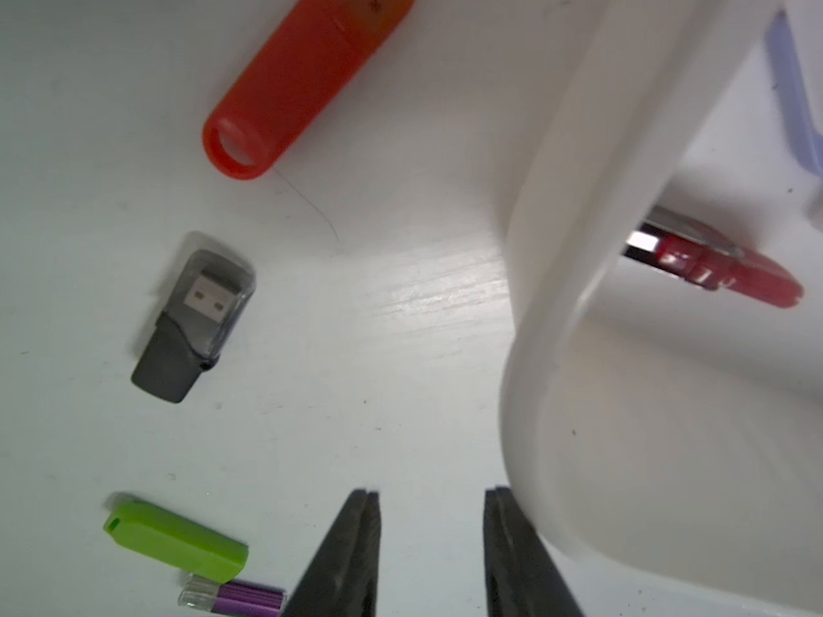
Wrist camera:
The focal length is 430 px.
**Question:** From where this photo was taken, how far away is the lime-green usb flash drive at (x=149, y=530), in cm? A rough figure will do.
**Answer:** 18

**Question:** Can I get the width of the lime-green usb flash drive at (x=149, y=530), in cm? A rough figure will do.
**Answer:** 2

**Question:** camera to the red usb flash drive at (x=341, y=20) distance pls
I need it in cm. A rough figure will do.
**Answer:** 9

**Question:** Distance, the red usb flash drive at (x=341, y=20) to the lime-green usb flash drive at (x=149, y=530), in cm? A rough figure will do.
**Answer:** 20

